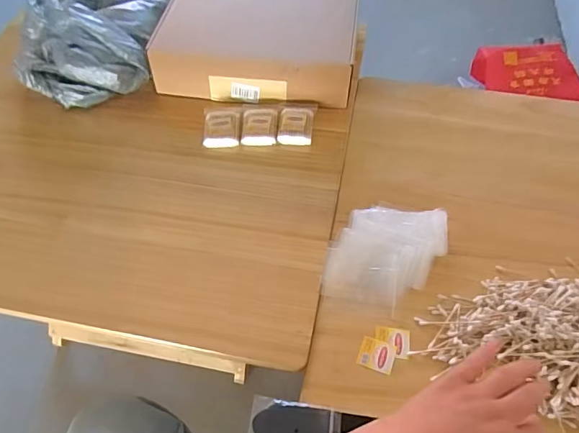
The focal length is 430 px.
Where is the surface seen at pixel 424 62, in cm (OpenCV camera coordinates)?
(49.5, -56.2, 166.1)

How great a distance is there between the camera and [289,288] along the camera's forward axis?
0.622 metres

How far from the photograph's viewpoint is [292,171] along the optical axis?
707 millimetres

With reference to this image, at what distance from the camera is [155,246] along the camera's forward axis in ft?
2.036

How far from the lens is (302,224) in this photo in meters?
0.661

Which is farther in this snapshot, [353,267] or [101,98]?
[101,98]

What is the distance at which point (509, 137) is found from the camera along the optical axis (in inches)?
30.91

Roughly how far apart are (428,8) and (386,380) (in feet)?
5.787

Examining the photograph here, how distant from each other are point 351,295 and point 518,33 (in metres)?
1.601

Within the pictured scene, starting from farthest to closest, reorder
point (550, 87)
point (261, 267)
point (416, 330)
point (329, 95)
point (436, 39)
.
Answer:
1. point (436, 39)
2. point (550, 87)
3. point (329, 95)
4. point (261, 267)
5. point (416, 330)

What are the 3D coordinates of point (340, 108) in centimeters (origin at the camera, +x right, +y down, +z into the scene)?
(8.9, -18.7, 77.8)

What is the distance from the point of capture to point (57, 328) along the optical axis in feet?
3.202

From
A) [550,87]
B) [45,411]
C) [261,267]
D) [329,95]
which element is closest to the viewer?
[261,267]

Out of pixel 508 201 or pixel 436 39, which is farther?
pixel 436 39

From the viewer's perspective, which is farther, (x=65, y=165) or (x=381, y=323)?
(x=65, y=165)

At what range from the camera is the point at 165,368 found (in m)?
1.053

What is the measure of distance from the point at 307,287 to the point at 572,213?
46.0 centimetres

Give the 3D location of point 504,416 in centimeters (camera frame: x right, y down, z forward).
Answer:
(15.9, 14.8, 31.6)

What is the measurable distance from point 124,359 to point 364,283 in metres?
0.750

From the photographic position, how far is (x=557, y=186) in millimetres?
745

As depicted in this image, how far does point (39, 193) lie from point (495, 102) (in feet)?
2.579

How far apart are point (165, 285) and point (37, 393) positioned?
604 millimetres

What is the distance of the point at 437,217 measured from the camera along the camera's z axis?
23.98 inches
